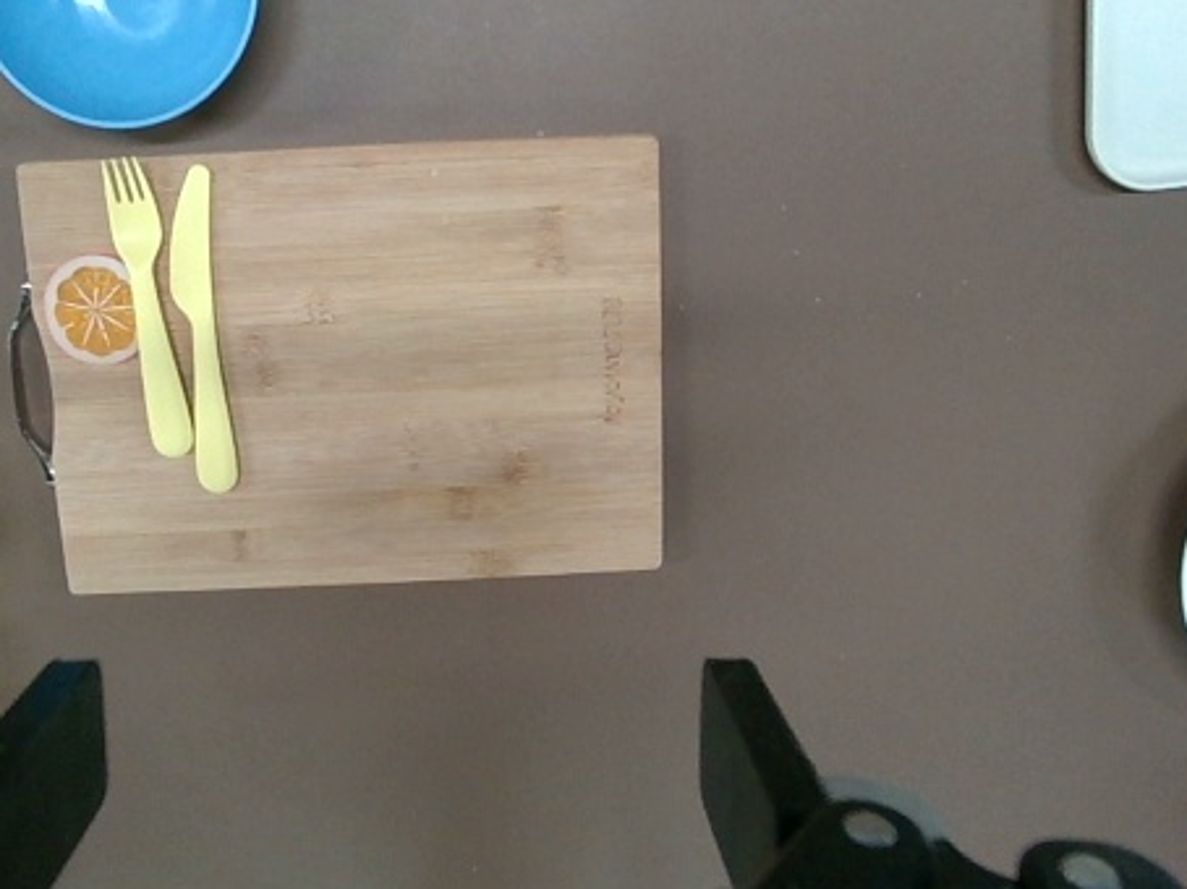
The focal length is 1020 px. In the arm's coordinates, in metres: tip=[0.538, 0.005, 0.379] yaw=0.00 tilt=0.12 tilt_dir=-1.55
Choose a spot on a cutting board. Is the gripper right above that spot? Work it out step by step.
Cutting board: at (440, 312)
Spot straight below the gripper: (446, 269)
Error right in the picture ≈ -0.003 m
Error up in the picture ≈ -0.022 m
Picture right, in the arm's axes = (cos(yaw), sin(yaw)) = (cos(0.00), sin(0.00)) = (1.000, 0.000)
Picture up, in the arm's axes = (-sin(yaw), cos(yaw)) = (0.000, 1.000)
Move = error right × picture right + error up × picture up = -0.003 × (1.000, 0.000) + (-0.022) × (0.000, 1.000) = (-0.003, -0.022) m
Target = tip + move = (0.538, 0.005) + (-0.003, -0.022) = (0.535, -0.017) m
Distance to move = √((-0.003)² + (-0.022)²) = 0.022 m
Lined up (within 0.02 m)? 0.022 ≥ 0.02, so no
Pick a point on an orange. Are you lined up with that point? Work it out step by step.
Orange: at (84, 301)
Spot straight below the gripper: (446, 269)
Error right in the picture ≈ -0.187 m
Error up in the picture ≈ -0.013 m
Picture right, in the arm's axes = (cos(yaw), sin(yaw)) = (cos(0.00), sin(0.00)) = (1.000, 0.000)
Picture up, in the arm's axes = (-sin(yaw), cos(yaw)) = (0.000, 1.000)
Move = error right × picture right + error up × picture up = -0.187 × (1.000, 0.000) + (-0.013) × (0.000, 1.000) = (-0.187, -0.013) m
Target = tip + move = (0.538, 0.005) + (-0.187, -0.013) = (0.351, -0.008) m
Distance to move = √((-0.187)² + (-0.013)²) = 0.187 m
Lined up (within 0.02 m)? 0.187 ≥ 0.02, so no
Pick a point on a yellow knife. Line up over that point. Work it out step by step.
Yellow knife: at (189, 236)
Spot straight below the gripper: (446, 269)
Error right in the picture ≈ -0.130 m
Error up in the picture ≈ 0.020 m
Picture right, in the arm's axes = (cos(yaw), sin(yaw)) = (cos(0.00), sin(0.00)) = (1.000, 0.000)
Picture up, in the arm's axes = (-sin(yaw), cos(yaw)) = (0.000, 1.000)
Move = error right × picture right + error up × picture up = -0.130 × (1.000, 0.000) + 0.020 × (0.000, 1.000) = (-0.130, 0.020) m
Target = tip + move = (0.538, 0.005) + (-0.130, 0.020) = (0.408, 0.025) m
Distance to move = √((-0.130)² + 0.020²) = 0.132 m
Lined up already (within 0.02 m)? 0.132 ≥ 0.02, so no
